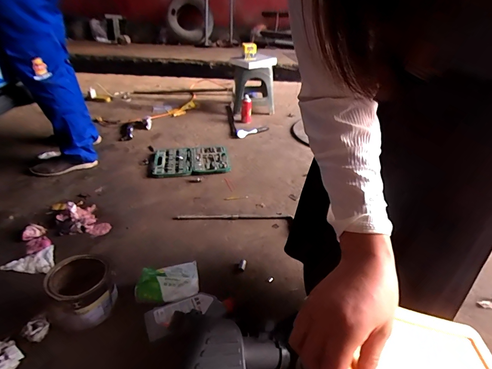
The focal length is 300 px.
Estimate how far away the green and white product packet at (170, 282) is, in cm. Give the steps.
Edge pixels: (134, 289), (198, 280)
Real size ≈ 19.6 cm
Size in pixels = √((198 - 134)² + (289 - 280)²) = 65 px
Distance from the camera = focal length × real size / size in pixels = 300 × 19.6 / 65 = 90.5 cm
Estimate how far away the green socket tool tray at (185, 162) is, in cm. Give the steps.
Edge pixels: (149, 164), (228, 158)
Real size ≈ 42.4 cm
Size in pixels = √((228 - 149)² + (164 - 158)²) = 79 px
Distance from the camera = focal length × real size / size in pixels = 300 × 42.4 / 79 = 161.0 cm
